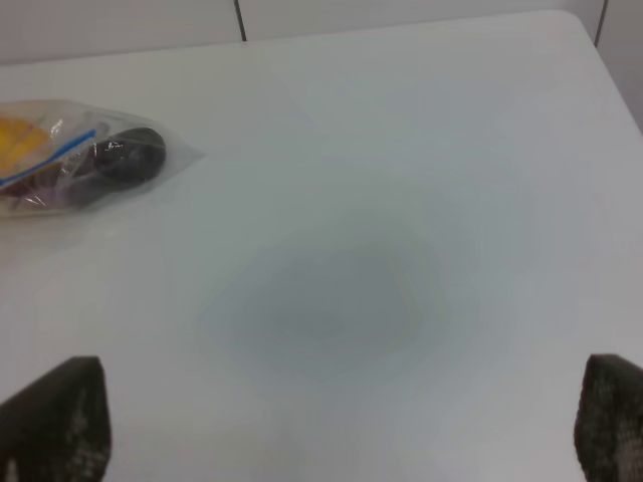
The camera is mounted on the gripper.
Q: What's the straight-line gap from fingertip to the blue strip at [74, 143] in m? Format: JSON
A: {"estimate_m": 0.450}
